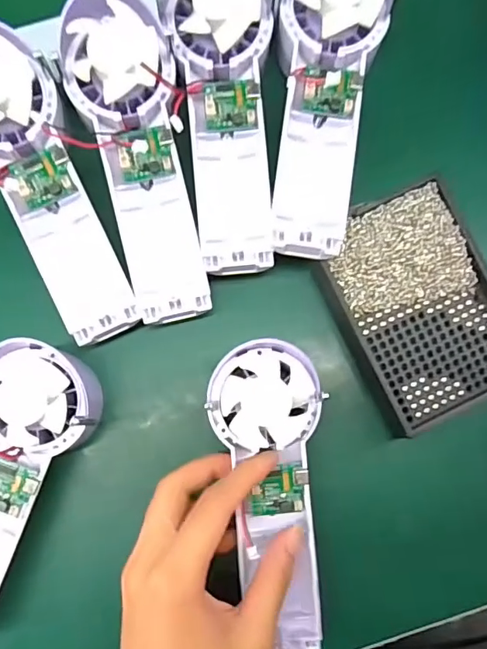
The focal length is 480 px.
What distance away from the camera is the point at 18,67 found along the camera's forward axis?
285 millimetres

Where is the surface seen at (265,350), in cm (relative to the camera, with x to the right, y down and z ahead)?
(1.2, 1.6, 27.5)

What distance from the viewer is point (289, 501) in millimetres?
260

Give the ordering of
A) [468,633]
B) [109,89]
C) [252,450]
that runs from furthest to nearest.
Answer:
[468,633] > [109,89] > [252,450]

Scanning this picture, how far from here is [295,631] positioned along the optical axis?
25.5 centimetres

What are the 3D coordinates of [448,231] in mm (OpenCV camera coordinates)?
(122, -53, 301)

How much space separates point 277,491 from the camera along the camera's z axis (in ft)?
0.859

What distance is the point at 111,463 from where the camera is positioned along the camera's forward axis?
0.948 ft

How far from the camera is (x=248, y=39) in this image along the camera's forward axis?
0.312m

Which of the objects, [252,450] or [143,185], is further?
[143,185]

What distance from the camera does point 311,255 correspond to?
28.5cm

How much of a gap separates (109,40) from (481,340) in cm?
27.2

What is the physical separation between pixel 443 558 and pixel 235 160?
29.2 centimetres

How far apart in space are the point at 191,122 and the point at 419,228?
146 mm

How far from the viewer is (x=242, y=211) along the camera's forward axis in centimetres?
29.4

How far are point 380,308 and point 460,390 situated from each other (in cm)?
7.0

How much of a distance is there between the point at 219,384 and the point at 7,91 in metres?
0.197

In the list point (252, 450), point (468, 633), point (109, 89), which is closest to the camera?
point (252, 450)

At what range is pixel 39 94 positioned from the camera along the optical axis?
29.4cm

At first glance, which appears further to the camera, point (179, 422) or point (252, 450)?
point (179, 422)

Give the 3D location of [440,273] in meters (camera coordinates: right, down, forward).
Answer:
(0.119, -0.029, 0.301)

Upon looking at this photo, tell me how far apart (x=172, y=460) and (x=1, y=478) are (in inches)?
3.87
